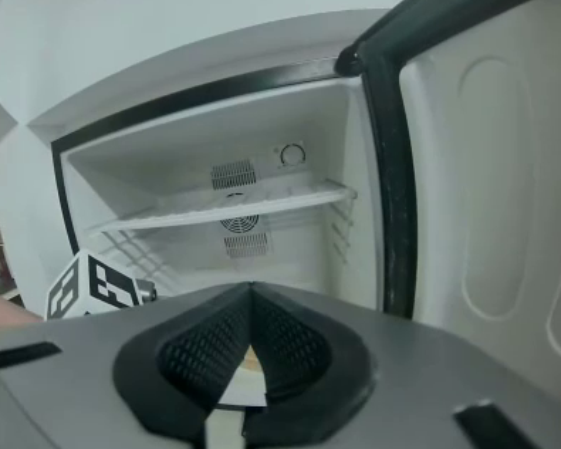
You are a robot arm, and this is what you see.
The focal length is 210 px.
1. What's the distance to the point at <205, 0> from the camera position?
0.32 m.
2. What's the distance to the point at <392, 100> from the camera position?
0.12 m.
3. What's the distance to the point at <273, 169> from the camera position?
0.40 m.
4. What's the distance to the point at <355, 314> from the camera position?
0.09 m.
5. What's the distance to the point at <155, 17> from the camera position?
0.32 m.
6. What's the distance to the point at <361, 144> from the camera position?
0.19 m.
